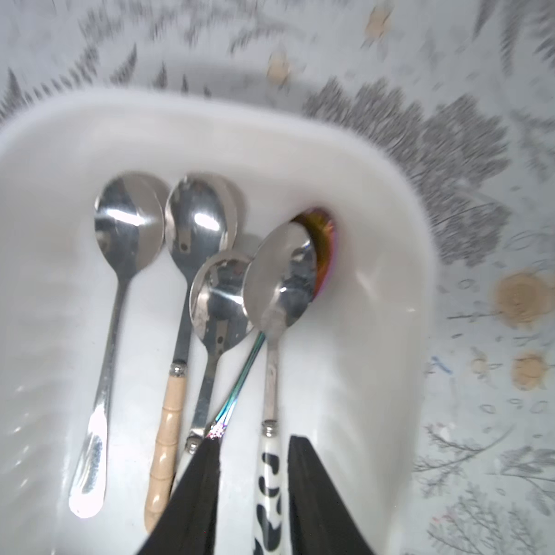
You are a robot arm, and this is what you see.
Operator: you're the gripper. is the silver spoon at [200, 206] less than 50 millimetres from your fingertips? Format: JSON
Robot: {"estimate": false}
